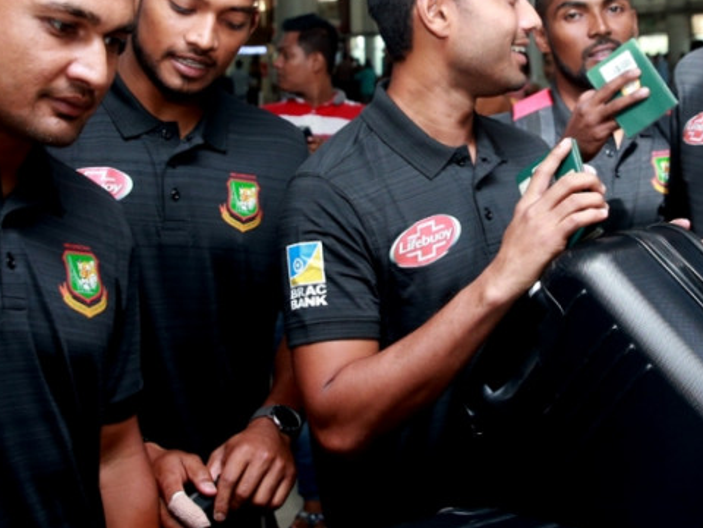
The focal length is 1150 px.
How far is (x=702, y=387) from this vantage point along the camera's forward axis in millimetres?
1134

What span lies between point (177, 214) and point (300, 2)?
72.1 ft

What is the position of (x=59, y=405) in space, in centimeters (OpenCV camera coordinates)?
(-36, 17, 145)

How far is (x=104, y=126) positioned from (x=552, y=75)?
137 cm

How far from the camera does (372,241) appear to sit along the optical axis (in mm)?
1786

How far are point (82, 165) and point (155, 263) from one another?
228 millimetres

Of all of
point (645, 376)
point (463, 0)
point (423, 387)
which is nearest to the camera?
point (645, 376)

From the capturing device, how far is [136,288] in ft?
5.35

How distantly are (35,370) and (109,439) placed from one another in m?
0.25

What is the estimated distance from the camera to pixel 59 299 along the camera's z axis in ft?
4.77

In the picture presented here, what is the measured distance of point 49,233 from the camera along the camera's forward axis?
1493mm

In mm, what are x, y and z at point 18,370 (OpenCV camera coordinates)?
(-389, 124, 1385)

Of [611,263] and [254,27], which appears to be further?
[254,27]

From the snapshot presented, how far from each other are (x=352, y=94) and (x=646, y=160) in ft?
39.6

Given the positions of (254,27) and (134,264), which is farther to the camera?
(254,27)

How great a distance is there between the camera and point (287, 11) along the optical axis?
926 inches

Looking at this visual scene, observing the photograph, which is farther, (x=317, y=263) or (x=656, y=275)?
(x=317, y=263)

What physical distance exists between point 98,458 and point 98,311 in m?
0.21

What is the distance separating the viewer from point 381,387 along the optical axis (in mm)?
1609

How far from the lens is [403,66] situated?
6.65 feet

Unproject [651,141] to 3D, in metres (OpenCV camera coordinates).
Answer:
(0.63, -0.26, 2.39)

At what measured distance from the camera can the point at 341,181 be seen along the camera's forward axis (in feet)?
5.99

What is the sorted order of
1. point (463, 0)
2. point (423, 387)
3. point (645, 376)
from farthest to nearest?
point (463, 0) → point (423, 387) → point (645, 376)
